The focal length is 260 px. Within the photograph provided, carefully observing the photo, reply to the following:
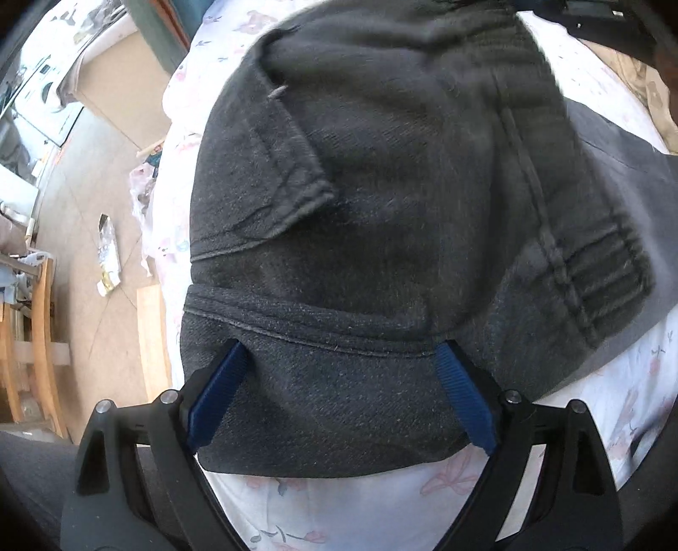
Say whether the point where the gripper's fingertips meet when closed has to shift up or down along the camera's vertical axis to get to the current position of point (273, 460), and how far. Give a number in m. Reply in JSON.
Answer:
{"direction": "down", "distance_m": 0.056}

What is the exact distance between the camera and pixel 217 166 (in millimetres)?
110

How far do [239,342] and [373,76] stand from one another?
5.19 inches

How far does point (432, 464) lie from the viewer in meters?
0.103

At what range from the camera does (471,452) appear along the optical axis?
0.106 metres

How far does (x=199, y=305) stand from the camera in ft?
0.349

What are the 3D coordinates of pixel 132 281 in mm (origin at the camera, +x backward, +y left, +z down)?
(-641, 662, 29)

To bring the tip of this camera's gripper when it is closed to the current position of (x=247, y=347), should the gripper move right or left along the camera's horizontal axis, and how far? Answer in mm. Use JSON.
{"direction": "left", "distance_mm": 39}

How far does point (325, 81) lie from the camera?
0.096 meters

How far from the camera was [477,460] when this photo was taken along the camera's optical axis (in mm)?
106

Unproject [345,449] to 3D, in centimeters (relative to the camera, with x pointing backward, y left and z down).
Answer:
(-10.2, -0.3, 8.3)

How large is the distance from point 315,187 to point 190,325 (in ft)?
0.272

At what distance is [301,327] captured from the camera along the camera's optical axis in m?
0.104

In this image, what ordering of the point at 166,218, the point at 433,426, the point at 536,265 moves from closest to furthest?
the point at 433,426 → the point at 536,265 → the point at 166,218

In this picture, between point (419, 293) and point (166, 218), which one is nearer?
point (419, 293)

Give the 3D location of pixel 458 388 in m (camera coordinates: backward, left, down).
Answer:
(-0.086, -0.046, 0.045)

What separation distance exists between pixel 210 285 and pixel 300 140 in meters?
0.075

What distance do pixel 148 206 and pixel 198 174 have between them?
0.664 metres

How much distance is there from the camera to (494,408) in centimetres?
6.2

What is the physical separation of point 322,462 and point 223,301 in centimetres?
8.9

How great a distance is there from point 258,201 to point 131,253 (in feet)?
2.816

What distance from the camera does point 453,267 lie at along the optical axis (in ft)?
0.366

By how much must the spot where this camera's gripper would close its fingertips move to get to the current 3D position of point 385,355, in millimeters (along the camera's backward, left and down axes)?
(20, -21, 2)

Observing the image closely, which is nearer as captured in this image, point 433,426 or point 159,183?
point 433,426

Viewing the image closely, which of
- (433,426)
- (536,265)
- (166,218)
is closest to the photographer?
(433,426)

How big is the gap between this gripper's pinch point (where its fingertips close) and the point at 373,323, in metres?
0.029

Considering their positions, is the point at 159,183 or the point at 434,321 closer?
the point at 434,321
